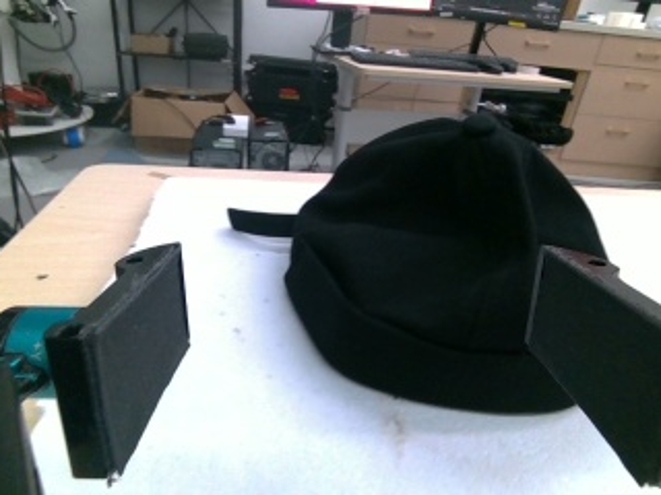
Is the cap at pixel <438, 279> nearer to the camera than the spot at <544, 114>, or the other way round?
cap at pixel <438, 279>
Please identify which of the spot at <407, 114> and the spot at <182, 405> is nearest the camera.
spot at <182, 405>
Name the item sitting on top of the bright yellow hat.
The hat is black, with nothing on it.
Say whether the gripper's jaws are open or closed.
The gripper's jaws are open.
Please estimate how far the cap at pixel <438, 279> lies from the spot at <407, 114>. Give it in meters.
1.868
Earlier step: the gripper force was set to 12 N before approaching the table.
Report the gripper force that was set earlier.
The gripper force was set to 12 N.
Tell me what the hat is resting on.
The hat is resting on a white surface on top of a wooden table.
